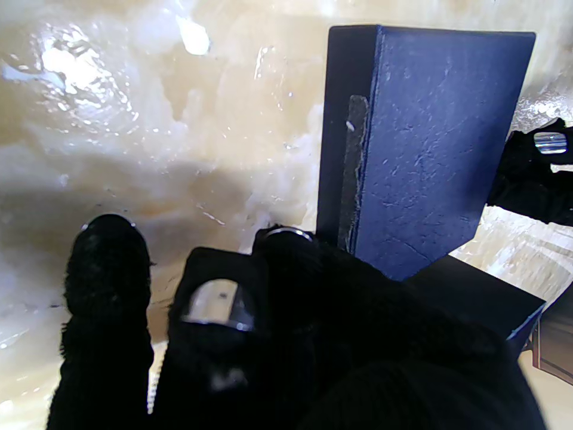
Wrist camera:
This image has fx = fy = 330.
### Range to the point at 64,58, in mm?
83

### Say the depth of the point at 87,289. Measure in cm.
8.0

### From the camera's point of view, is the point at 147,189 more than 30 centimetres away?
no

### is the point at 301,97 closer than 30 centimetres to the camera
yes

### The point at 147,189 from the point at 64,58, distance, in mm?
43

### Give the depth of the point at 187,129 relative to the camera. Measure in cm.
11.0

